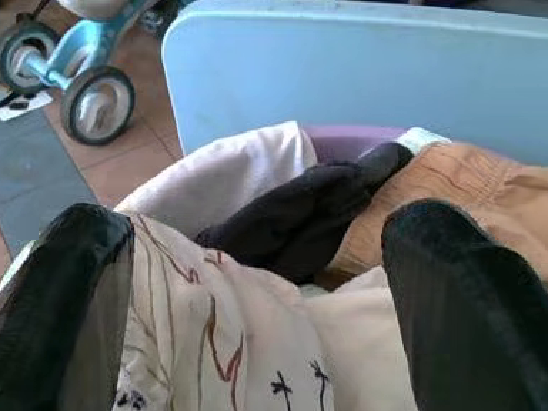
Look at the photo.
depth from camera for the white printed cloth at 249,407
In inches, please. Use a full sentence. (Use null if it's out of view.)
Relative to the camera, the white printed cloth at 249,407 sits at a depth of 6.8 inches.
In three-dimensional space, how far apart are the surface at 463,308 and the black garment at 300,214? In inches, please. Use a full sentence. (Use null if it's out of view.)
A straight line from the surface at 463,308 to the black garment at 300,214 would be 7.8 inches long.
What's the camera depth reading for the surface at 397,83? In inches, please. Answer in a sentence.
The camera's distance to the surface at 397,83 comes out to 15.0 inches.
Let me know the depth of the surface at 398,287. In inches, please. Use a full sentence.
The range from the camera to the surface at 398,287 is 4.1 inches.
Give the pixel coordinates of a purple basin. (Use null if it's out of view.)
344,140
